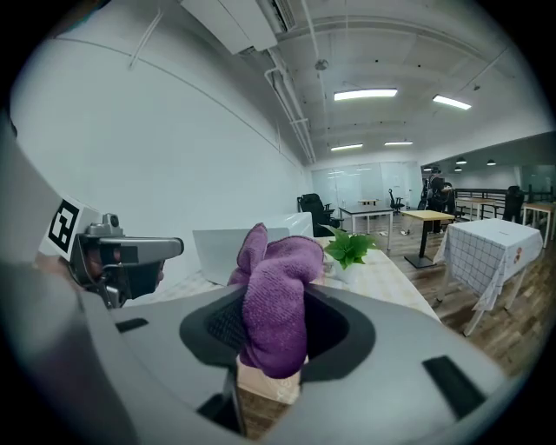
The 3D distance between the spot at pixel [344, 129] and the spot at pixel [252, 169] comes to 15.2 feet.
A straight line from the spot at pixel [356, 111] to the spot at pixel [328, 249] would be 15.9 feet long.
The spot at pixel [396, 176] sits 12.9 feet from the camera.
